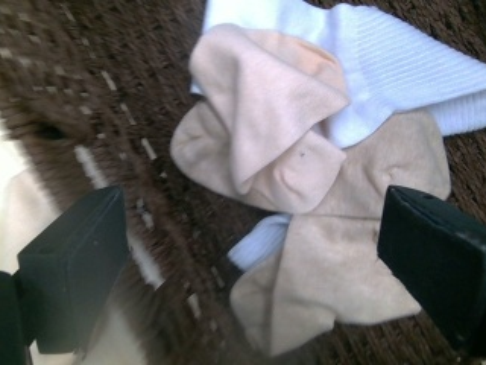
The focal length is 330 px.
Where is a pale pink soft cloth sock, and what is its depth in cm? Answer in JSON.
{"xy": [248, 148], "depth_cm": 17.3}
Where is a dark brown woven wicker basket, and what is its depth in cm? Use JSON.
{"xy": [79, 63], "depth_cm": 17.6}
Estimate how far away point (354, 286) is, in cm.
18.9
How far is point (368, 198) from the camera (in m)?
0.188
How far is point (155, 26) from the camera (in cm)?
21.5
